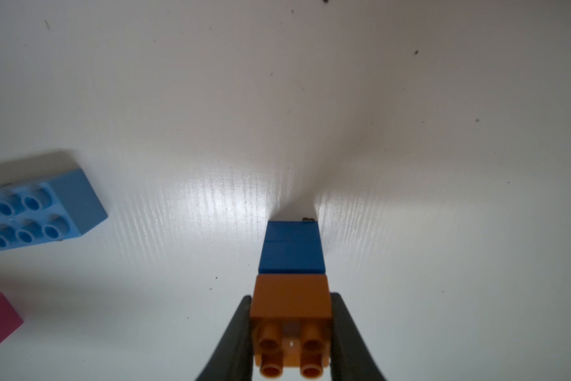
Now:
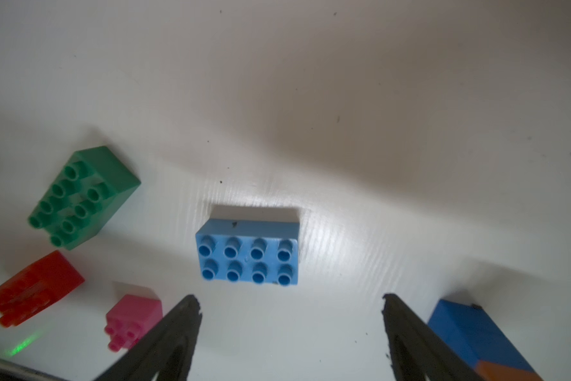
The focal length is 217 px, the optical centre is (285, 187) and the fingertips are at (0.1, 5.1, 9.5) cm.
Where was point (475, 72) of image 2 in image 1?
out of view
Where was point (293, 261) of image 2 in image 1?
[58, 209]
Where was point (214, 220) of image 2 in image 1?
out of view
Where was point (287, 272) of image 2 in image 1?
[53, 223]
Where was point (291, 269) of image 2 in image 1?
[65, 219]
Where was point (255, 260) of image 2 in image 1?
[12, 218]
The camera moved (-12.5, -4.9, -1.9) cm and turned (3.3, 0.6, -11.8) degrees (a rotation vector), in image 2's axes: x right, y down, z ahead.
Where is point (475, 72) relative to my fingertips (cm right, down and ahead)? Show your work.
In image 1: out of view, so can't triangulate
Depth: about 11.1 cm
Right of the camera: about 9.7 cm
Down from the camera: about -5.5 cm
Offset = (right, down, depth) - fingertips = (9.7, -5.5, 11.1) - (0.1, 5.1, 9.5) = (9.6, -10.6, 1.6) cm
Would closing now pinch that exact spot? no
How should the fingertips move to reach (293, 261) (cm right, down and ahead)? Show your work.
In image 1: (58, 209)
Lens distortion: small
Corrected for the turn = (58, 209) rotated by (-3.3, -0.6, 11.8) degrees = (52, 174)
Parallax in x = 52 - 293 = -241 px
Pixels from centre = 52 - 285 = -233 px
Depth = (focal length * move right - pixels from centre * move ahead) / parallax = (217 * (-12.5) - (-233) * (-1.9)) / (-241) = (-2712.5 - 442.7) / (-241) = -3155.2 / (-241) = 13.1 cm
Right of the camera: about 0.5 cm
Down from the camera: about 4.2 cm
Offset = (right, down, depth) - fingertips = (0.5, 4.2, 13.1) - (0.1, 5.1, 9.5) = (0.4, -0.9, 3.6) cm
Would closing now pinch that exact spot? no
